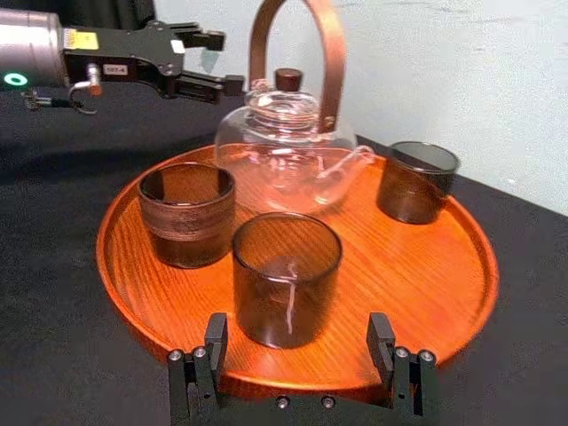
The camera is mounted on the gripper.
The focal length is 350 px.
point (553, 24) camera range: 34.4 cm
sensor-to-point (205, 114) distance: 57.6 cm
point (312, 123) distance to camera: 30.1 cm
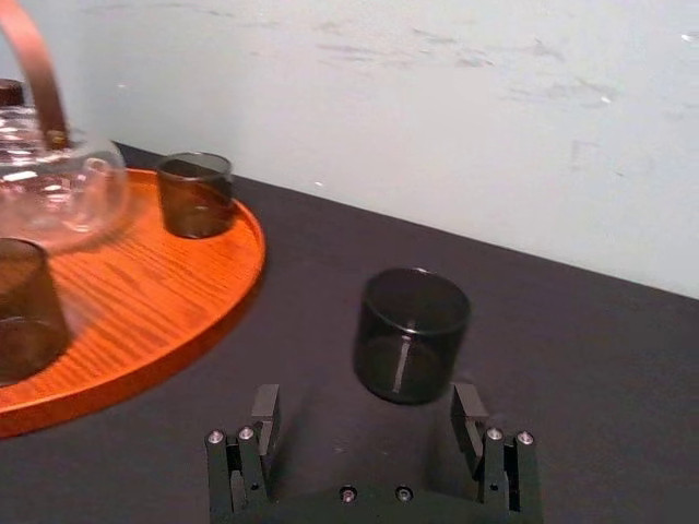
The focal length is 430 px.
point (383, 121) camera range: 45.1 cm
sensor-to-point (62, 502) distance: 19.2 cm
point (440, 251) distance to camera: 42.9 cm
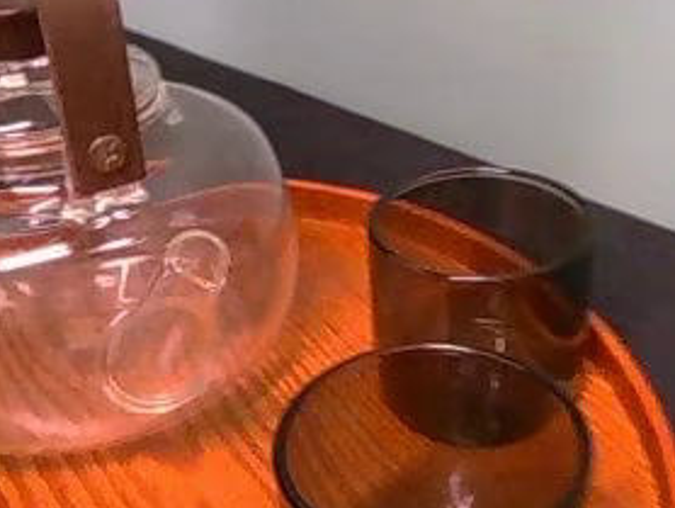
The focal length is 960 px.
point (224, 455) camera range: 28.7 cm
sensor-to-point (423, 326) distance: 27.5 cm
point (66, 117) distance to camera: 24.1 cm
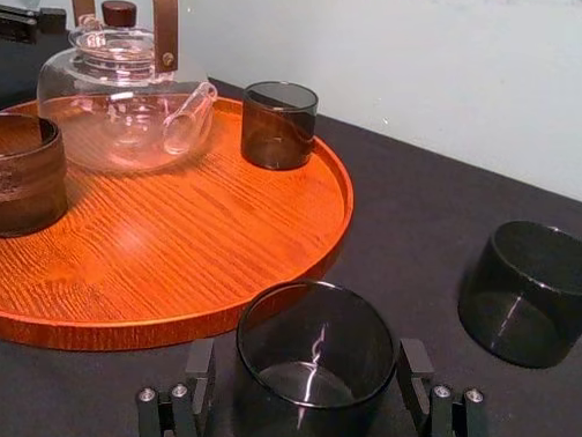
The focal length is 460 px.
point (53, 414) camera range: 20.4 cm
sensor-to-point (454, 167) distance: 46.4 cm
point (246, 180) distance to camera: 39.1 cm
